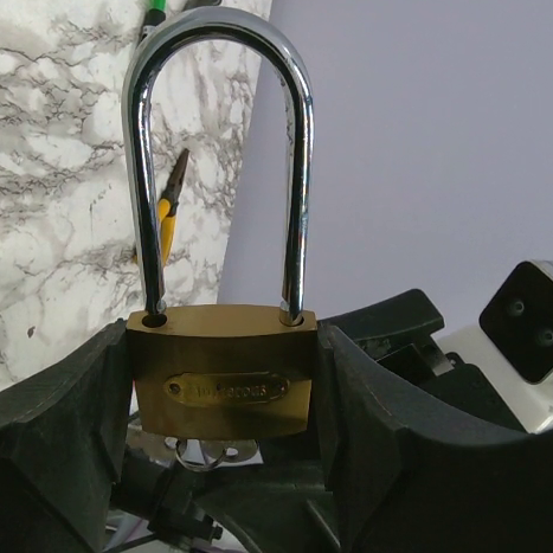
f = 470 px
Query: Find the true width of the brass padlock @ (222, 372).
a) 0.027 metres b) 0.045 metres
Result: b) 0.045 metres
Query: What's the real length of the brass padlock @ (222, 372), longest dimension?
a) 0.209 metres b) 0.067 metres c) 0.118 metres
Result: c) 0.118 metres
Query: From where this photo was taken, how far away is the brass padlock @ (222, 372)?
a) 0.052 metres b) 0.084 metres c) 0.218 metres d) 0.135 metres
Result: d) 0.135 metres
